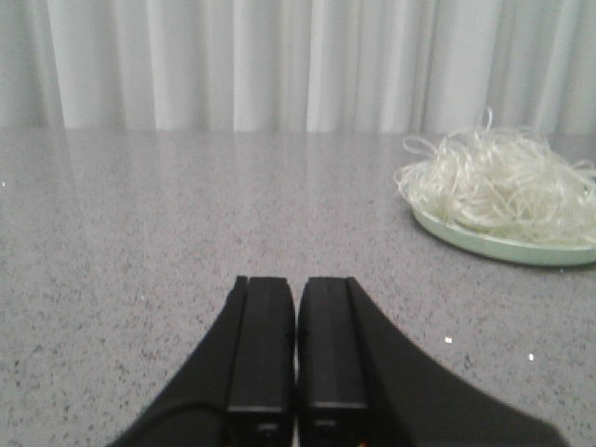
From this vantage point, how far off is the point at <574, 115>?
81 centimetres
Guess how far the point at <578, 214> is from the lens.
34 centimetres
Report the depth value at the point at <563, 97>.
80 centimetres
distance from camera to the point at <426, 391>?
7 centimetres
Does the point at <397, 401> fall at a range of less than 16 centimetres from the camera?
yep
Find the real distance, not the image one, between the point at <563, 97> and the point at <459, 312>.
67 centimetres
